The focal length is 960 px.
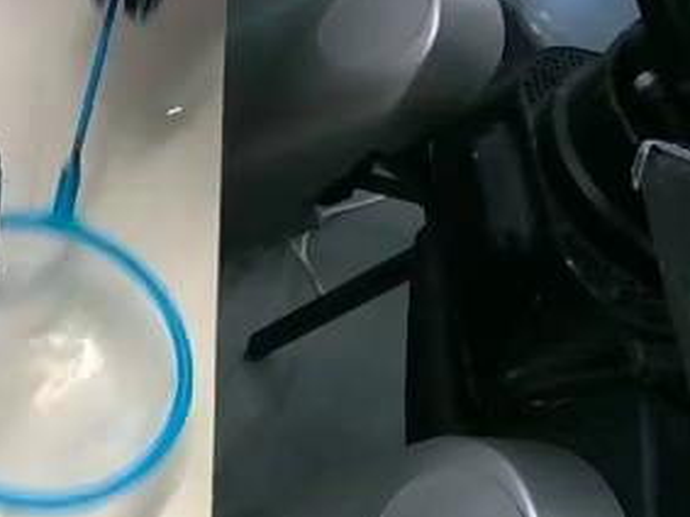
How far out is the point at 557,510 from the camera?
32.8 cm

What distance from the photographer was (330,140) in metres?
0.48

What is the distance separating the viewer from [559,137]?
0.38 metres

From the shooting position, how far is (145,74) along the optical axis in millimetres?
317

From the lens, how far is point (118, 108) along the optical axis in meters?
0.30

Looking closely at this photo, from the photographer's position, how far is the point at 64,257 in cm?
27.1

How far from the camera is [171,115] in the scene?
0.31m

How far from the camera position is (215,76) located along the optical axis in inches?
12.89
